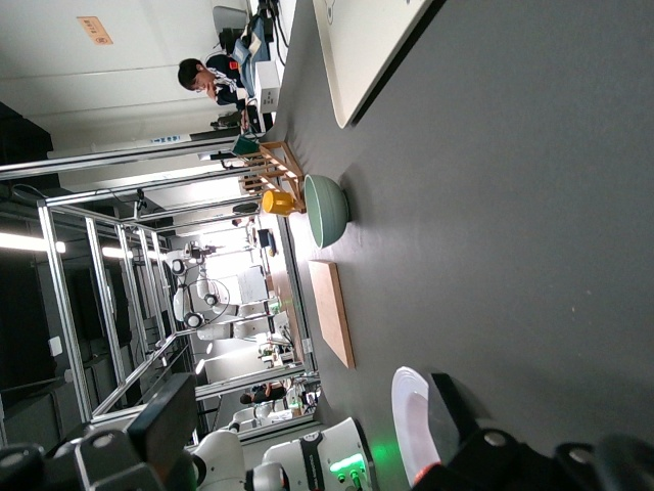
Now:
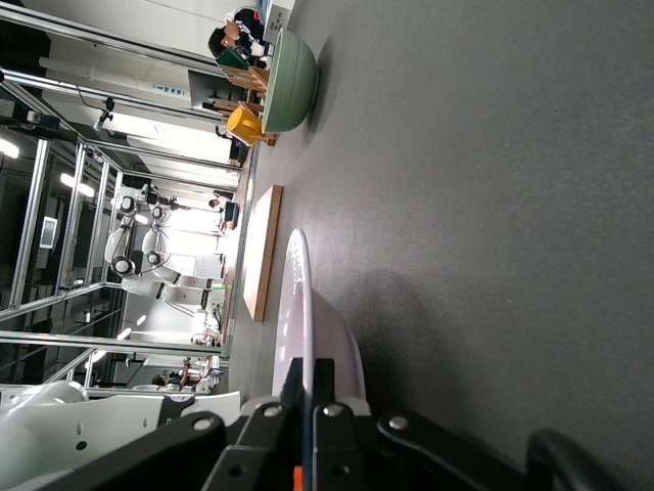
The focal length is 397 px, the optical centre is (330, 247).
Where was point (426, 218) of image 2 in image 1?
[470, 372]
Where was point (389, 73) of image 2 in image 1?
[418, 264]
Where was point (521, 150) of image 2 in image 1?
[505, 371]
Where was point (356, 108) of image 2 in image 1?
[396, 264]
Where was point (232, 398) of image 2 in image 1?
[348, 424]
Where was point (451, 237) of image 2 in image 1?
[485, 391]
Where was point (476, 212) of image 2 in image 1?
[494, 386]
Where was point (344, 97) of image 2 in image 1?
[382, 246]
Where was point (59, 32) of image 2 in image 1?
[95, 165]
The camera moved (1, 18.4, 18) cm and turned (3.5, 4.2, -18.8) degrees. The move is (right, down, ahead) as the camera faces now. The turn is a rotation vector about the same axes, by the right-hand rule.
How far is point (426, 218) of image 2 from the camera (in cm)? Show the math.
Match in image 1: (470, 372)
Lens distortion: small
With the camera's turn undone = (470, 372) rotated by (-3.5, -4.2, 18.8) degrees = (390, 430)
Disparity in y = 430 - 218 = 212 px
Pixels from centre = 430 - 247 = 183 px
Depth = (focal length * move down - pixels from centre * move ahead) / disparity = (397 * 18.4 - 183 * 18) / 212 = (7304.8 - 3294) / 212 = 4010.8 / 212 = 18.9 cm
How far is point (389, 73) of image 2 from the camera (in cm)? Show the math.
Match in image 1: (418, 264)
Lens distortion: small
With the camera's turn undone = (418, 264) rotated by (-3.5, -4.2, 18.8) degrees = (375, 310)
Disparity in y = 310 - 73 = 237 px
Pixels from centre = 310 - 247 = 63 px
Depth = (focal length * move down - pixels from centre * move ahead) / disparity = (397 * 18.4 - 63 * 18) / 237 = (7304.8 - 1134) / 237 = 6170.8 / 237 = 26.0 cm
